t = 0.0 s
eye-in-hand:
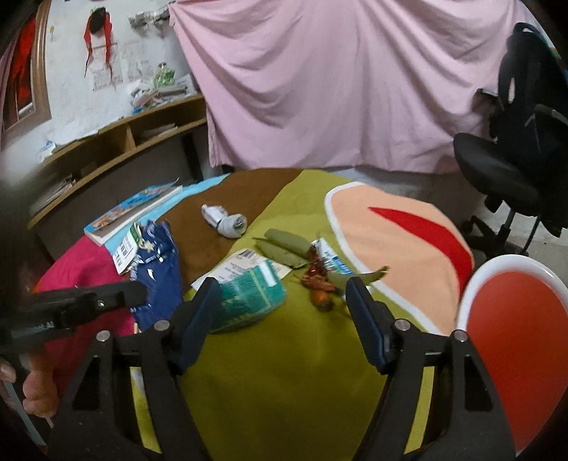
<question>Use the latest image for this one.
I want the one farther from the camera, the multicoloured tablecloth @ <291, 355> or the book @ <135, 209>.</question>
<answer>book</answer>
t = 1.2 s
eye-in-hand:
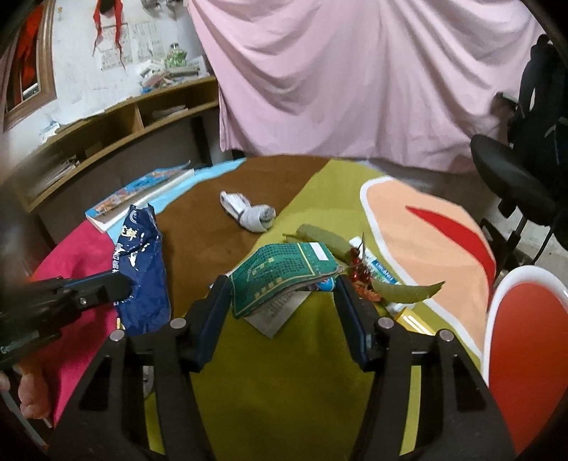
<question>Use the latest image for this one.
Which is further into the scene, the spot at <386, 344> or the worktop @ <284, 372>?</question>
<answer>worktop @ <284, 372></answer>
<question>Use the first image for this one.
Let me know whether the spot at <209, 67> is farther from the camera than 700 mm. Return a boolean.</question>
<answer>true</answer>
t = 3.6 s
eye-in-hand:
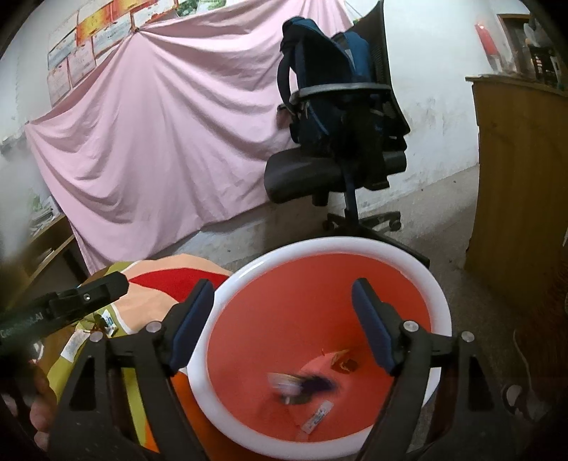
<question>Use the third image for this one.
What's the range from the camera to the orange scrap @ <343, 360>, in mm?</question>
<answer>381</answer>
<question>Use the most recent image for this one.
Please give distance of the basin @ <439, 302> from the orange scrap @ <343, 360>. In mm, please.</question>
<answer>306</answer>
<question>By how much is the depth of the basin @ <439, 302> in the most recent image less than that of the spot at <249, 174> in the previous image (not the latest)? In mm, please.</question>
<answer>137</answer>
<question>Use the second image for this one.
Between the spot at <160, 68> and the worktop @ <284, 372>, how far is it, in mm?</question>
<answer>1332</answer>
